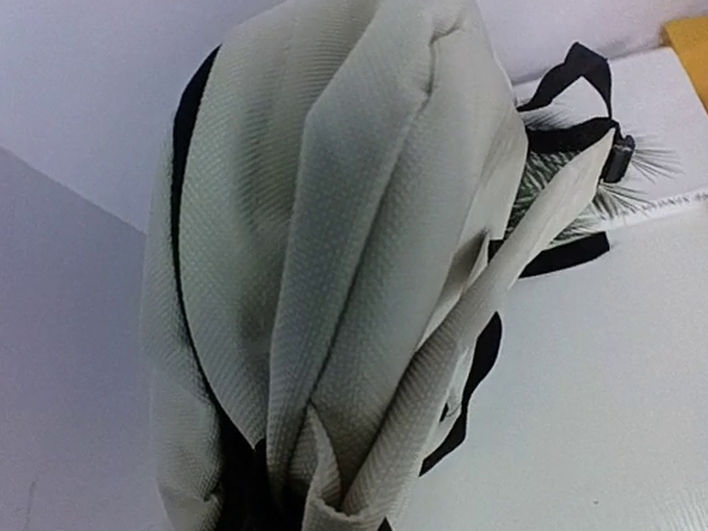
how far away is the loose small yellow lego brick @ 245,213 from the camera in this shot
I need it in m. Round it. No loose small yellow lego brick in view, so I can't say.
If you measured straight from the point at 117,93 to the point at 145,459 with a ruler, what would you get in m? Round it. 0.36 m
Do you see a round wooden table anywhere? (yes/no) No
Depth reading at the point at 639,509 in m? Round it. 0.32 m
